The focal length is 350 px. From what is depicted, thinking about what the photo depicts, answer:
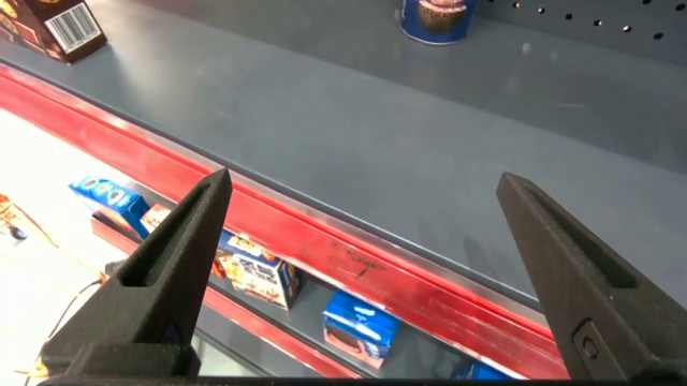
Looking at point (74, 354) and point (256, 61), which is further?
point (256, 61)

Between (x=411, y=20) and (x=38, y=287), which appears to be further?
(x=38, y=287)

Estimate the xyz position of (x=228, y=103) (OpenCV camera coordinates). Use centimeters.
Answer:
(-8.5, -6.7, 26.5)

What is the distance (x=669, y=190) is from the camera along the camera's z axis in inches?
8.84

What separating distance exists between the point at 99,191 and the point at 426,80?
585 millimetres

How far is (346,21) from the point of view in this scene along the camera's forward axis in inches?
13.05

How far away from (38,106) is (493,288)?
366 millimetres

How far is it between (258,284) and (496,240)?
0.39 meters

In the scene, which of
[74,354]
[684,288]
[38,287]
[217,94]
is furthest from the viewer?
[38,287]

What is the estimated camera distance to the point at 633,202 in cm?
22.0

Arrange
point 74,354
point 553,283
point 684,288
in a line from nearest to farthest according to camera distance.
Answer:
point 74,354
point 553,283
point 684,288

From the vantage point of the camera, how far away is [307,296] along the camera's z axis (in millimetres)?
563

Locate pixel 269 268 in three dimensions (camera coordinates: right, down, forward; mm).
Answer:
(-91, 98, 454)

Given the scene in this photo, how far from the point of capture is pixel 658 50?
31.4cm

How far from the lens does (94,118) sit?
0.861ft

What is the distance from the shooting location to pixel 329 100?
27.1 cm

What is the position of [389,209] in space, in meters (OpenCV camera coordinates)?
(0.030, 0.011, 0.216)

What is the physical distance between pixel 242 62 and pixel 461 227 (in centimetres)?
21.9

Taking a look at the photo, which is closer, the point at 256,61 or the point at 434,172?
the point at 434,172

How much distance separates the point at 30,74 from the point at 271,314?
1.361ft

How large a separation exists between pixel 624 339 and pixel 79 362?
3.95 inches

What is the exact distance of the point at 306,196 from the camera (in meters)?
0.22

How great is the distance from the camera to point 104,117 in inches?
10.12
